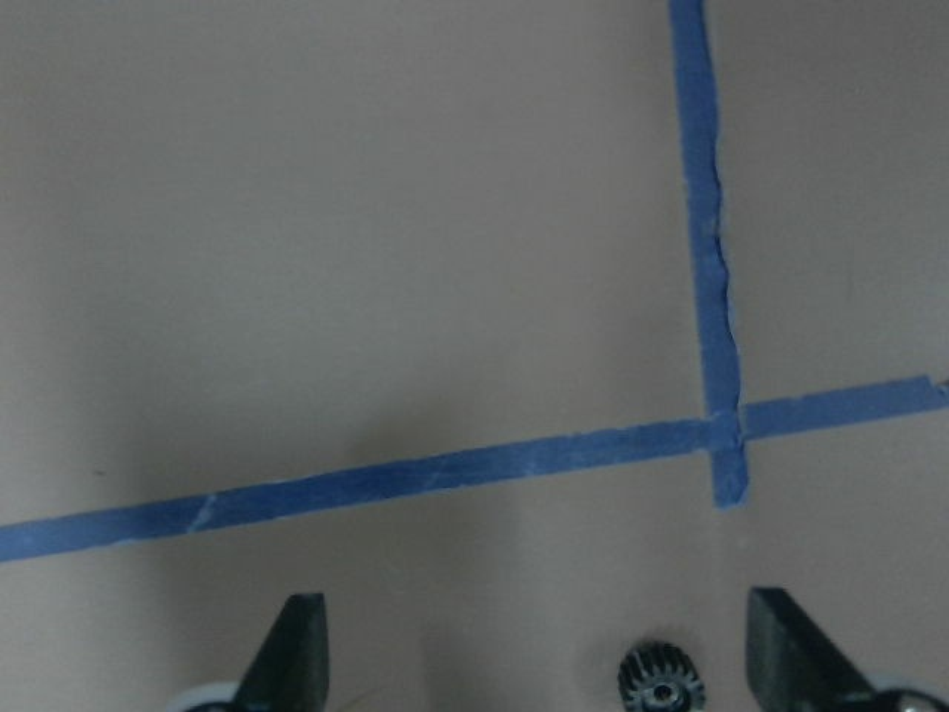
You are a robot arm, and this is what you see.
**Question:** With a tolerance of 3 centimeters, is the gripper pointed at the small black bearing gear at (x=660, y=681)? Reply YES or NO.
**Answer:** NO

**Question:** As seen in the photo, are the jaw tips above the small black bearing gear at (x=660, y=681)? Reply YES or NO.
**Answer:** YES

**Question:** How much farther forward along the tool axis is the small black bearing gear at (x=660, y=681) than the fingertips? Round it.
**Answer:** 0.02 meters

